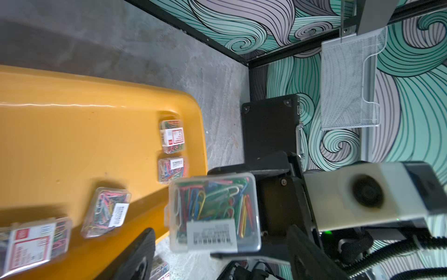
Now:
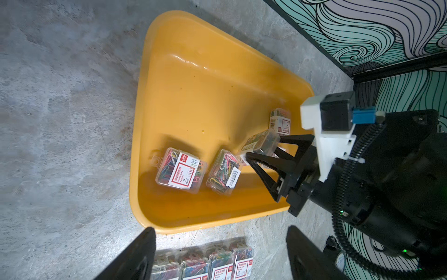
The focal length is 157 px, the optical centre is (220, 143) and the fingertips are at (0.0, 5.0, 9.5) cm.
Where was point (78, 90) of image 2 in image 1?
out of view
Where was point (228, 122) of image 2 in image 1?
[98, 153]
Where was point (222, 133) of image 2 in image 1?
[95, 168]
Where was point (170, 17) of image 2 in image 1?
out of view
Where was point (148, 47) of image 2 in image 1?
out of view
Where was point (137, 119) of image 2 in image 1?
out of view
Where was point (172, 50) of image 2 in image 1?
out of view
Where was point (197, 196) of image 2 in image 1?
[67, 260]
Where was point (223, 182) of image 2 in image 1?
[105, 224]
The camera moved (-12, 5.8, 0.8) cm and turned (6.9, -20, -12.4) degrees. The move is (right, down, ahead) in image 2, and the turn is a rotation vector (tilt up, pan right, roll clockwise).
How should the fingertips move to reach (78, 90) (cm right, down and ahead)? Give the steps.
Match in image 1: out of view, so can't triangulate
Estimated depth ≈ 18.9 cm
Right of the camera ≈ -17.2 cm
Down from the camera ≈ -5.9 cm
Offset = (right, down, depth) - fingertips = (-17.2, -5.9, 18.9) - (0.0, 5.0, 9.5) = (-17.2, -10.9, 9.4) cm
Between the fingers? no
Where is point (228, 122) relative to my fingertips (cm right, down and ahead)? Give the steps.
Match in image 1: (98, 153)
Lens distortion: small
With the camera's turn undone = (98, 153) rotated by (-6.9, 20, 12.4) degrees = (168, 152)
Disparity in x = 168 - 228 = -60 px
Pixels from centre = 168 - 220 = -52 px
Depth = (focal length * move right - pixels from centre * move ahead) / disparity = (157 * (-12) - (-52) * 0.8) / (-60) = (-1884 - (-41.6)) / (-60) = -1842.4 / (-60) = 30.7 cm
Right of the camera ≈ 1.5 cm
Down from the camera ≈ -3.8 cm
Offset = (right, down, depth) - fingertips = (1.5, -3.8, 30.7) - (0.0, 5.0, 9.5) = (1.5, -8.8, 21.2) cm
Between the fingers? no
